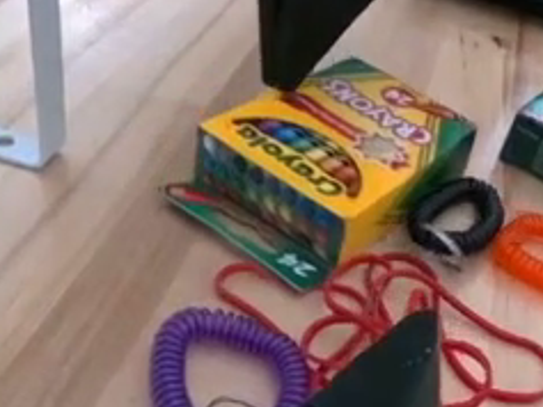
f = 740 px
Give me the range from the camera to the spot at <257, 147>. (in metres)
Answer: 0.28m
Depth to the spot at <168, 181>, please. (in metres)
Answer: 0.31m
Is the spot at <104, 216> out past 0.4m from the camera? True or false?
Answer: false
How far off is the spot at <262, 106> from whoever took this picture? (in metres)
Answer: 0.30m
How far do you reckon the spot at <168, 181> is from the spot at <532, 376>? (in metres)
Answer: 0.16m
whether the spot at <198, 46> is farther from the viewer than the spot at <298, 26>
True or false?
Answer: true
